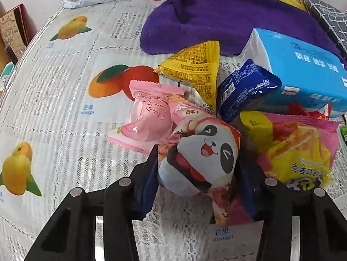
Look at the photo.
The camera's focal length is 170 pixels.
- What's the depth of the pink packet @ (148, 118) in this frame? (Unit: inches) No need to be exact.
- It's about 5in away.
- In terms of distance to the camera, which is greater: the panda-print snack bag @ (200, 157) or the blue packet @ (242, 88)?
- The blue packet sits farther back.
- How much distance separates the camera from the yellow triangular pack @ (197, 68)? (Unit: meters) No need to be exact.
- It's 0.14m away.
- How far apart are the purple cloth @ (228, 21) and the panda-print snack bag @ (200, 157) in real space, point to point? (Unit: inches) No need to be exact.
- Around 10in, point to point.
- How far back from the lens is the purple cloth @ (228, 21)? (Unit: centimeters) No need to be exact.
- Its depth is about 27cm.
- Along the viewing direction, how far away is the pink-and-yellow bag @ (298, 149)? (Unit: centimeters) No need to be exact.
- Depth: 9cm.
